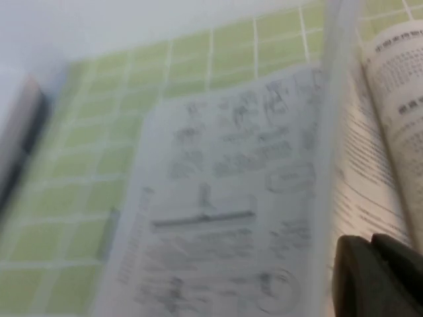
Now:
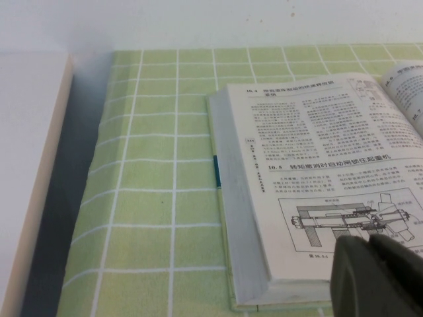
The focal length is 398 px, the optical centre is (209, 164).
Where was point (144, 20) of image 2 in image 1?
[82, 26]
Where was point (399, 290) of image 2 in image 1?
on the gripper
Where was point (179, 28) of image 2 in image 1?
[125, 26]
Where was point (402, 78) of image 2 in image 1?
[382, 62]
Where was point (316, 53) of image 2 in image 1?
[297, 22]
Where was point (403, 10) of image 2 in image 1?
out of view
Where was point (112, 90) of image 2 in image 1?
[52, 119]
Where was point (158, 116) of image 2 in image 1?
[86, 153]
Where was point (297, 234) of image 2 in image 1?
out of view
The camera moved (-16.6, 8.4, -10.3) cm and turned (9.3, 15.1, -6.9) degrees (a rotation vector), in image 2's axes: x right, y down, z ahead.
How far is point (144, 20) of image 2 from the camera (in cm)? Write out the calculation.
In image 1: (82, 26)
Lens distortion: small
With the camera's turn undone = (82, 26) rotated by (-9.3, -15.1, 6.9) degrees = (-21, 61)
Shift in x = -21 - 144 = -165 px
Pixels from centre = -21 - 209 = -230 px
Depth = (focal length × move right - pixels from centre × move ahead) / shift = (398 × (-16.6) - (-230) × (-10.3)) / (-165) = (-6606.8 - 2369) / (-165) = -8975.8 / (-165) = 54.4 cm
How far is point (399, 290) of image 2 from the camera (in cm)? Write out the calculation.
In image 1: it moves with the camera, so can't triangulate
Depth ≈ 8.1 cm
